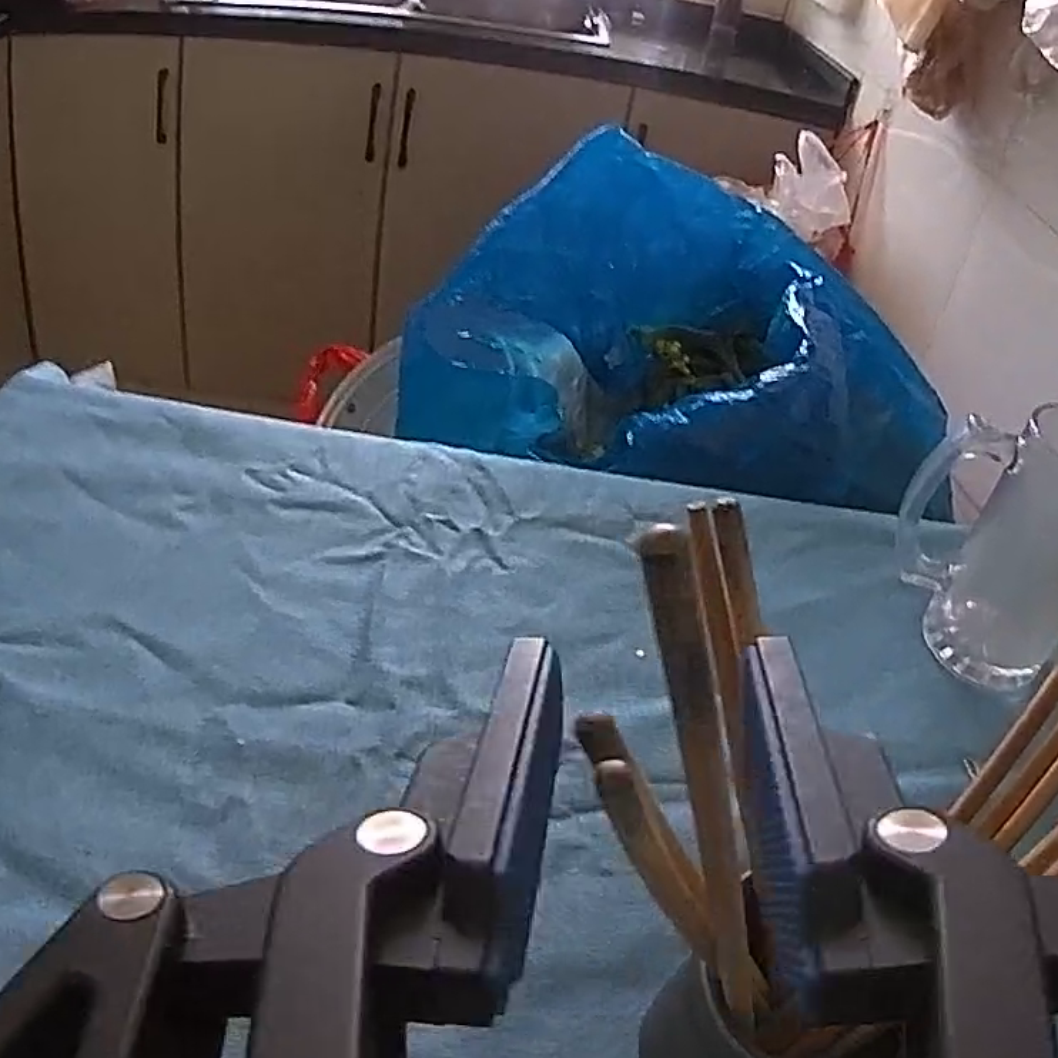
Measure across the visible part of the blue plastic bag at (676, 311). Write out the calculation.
Real span ≈ 39.8 cm
Opposite edges: (449, 274), (903, 348)
Span in the image = √((903 − 449)² + (348 − 274)²) = 460 px
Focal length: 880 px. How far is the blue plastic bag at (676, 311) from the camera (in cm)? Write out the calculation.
Depth = focal length × real span / span in the image = 880 × 39.8 / 460 = 76.1 cm
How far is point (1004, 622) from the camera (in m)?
0.451
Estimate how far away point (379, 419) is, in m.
0.829
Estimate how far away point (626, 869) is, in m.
0.331
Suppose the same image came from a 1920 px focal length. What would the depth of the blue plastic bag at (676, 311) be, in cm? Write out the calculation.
Depth = focal length × real span / span in the image = 1920 × 39.8 / 460 = 166.1 cm
